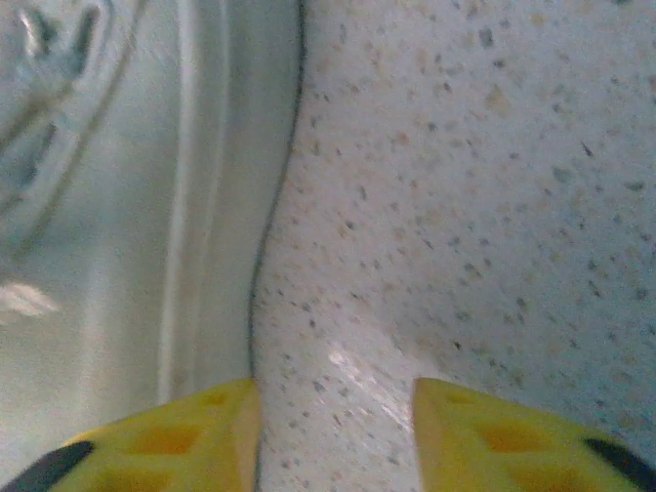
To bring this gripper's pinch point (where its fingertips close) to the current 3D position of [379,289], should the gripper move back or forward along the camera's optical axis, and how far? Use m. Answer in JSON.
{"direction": "forward", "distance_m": 0.028}

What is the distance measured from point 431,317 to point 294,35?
0.316 feet

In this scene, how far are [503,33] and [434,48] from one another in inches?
0.70

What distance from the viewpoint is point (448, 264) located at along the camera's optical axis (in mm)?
110

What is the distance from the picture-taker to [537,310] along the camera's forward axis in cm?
10.0

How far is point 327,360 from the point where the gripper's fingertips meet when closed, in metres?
0.039

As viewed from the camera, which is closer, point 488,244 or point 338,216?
point 488,244

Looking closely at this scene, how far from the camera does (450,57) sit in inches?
4.23

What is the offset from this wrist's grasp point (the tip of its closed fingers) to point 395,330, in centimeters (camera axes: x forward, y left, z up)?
(2.6, -1.8, 1.1)

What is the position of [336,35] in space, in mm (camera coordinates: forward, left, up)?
(124, -2, 67)

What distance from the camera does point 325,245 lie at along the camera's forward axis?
13.0 cm

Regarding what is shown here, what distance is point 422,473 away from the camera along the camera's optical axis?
3.39 inches

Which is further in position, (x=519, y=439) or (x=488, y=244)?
(x=488, y=244)

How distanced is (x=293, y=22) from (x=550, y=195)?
92 mm

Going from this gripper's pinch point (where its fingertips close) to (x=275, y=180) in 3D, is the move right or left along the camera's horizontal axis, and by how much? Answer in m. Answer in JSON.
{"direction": "left", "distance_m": 0.019}

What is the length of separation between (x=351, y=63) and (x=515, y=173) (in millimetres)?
59

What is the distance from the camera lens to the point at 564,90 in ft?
0.310

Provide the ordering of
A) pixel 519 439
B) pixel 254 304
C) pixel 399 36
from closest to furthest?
pixel 519 439 → pixel 399 36 → pixel 254 304

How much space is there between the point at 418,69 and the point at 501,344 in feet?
0.257

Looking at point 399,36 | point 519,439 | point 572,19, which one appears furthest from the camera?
point 399,36

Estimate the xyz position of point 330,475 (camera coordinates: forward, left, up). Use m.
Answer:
(0.133, 0.000, -0.075)

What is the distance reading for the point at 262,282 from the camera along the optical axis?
0.143 meters

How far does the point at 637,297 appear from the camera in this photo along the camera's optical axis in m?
0.089

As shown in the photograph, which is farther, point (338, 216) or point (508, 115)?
point (338, 216)

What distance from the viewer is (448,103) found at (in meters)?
0.108

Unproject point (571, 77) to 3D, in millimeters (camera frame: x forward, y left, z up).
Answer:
(94, -57, 41)
